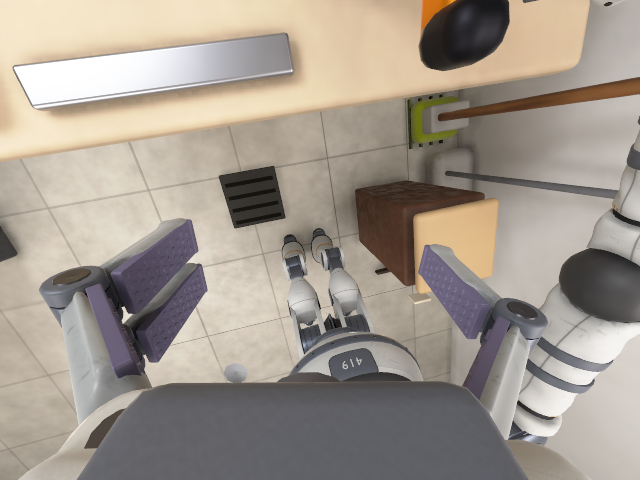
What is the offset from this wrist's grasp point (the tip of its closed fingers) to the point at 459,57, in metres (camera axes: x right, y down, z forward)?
(0.121, -0.162, 0.068)

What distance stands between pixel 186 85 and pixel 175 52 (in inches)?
1.46

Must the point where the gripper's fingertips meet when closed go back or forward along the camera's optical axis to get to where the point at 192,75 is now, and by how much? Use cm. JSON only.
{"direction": "forward", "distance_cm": 18.8}

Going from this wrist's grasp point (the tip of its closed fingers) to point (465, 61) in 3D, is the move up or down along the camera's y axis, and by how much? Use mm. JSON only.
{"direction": "up", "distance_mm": 162}

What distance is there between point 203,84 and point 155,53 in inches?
2.41

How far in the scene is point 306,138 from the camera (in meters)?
1.22

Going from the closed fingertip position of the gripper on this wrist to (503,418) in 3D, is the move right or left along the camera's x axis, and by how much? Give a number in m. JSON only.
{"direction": "right", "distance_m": 0.048}

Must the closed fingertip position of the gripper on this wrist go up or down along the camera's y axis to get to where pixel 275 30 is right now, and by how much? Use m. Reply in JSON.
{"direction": "up", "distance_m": 0.301}

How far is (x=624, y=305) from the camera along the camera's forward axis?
259mm

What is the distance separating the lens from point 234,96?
35.1 cm

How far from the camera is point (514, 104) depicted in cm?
78.2

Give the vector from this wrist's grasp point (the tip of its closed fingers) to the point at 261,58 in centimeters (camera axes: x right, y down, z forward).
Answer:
(-7.5, -25.6, 19.5)

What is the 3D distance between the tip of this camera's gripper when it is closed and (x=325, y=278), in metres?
1.38

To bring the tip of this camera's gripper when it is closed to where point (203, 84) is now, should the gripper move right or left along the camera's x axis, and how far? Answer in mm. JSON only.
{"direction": "left", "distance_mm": 154}

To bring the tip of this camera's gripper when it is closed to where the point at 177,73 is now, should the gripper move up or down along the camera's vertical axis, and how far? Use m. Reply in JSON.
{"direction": "up", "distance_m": 0.229}

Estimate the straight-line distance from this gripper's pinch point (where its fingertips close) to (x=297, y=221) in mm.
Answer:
1227

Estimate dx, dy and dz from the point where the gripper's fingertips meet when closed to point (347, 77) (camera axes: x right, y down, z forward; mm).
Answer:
(46, -258, 235)

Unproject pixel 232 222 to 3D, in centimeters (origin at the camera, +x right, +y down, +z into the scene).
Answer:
(-46.3, -9.3, 127.4)

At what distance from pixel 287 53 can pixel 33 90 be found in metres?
0.32

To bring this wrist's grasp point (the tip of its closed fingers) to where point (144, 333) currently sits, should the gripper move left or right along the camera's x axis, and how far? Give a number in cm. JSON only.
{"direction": "left", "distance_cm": 6.1}
